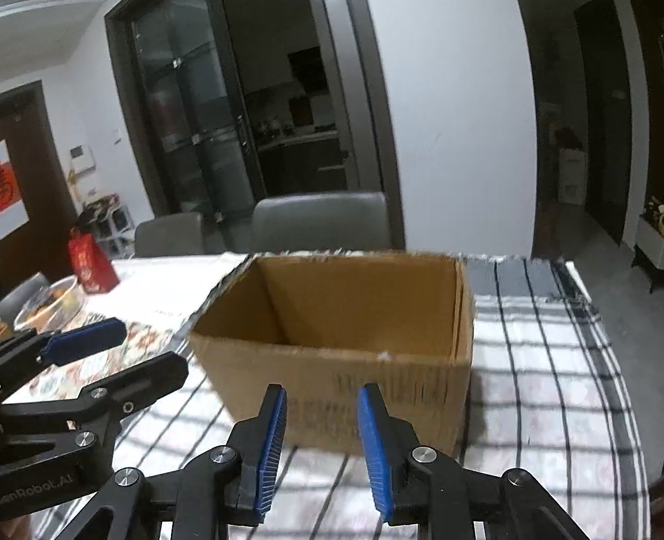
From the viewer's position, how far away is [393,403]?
215mm

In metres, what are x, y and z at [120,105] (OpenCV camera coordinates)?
(-1.295, -1.079, 1.528)

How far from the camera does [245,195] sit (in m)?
1.765

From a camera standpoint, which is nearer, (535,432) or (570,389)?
(535,432)

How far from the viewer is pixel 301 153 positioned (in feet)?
11.259

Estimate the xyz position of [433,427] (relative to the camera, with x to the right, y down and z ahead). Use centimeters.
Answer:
(7.9, 11.7, 21.7)

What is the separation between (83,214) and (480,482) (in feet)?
8.352

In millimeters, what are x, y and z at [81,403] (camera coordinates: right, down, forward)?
(-91, 46, 84)

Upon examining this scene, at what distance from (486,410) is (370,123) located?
1301mm

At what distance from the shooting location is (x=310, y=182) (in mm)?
3562

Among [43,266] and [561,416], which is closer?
[561,416]

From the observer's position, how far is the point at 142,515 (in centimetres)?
5.3

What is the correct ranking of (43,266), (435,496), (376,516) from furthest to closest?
(43,266)
(376,516)
(435,496)

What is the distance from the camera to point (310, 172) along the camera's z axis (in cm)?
350.3

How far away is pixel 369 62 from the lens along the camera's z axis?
43.66 inches

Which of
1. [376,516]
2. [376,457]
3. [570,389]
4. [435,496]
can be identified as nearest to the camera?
[435,496]

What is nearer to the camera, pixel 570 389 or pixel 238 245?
pixel 570 389

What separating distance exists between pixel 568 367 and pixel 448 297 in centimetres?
20.0

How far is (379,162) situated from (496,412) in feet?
4.188

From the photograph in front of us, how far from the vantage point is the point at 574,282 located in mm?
456

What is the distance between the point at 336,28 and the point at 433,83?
559 mm

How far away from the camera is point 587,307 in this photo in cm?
39.8

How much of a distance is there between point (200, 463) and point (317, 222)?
27.76 inches
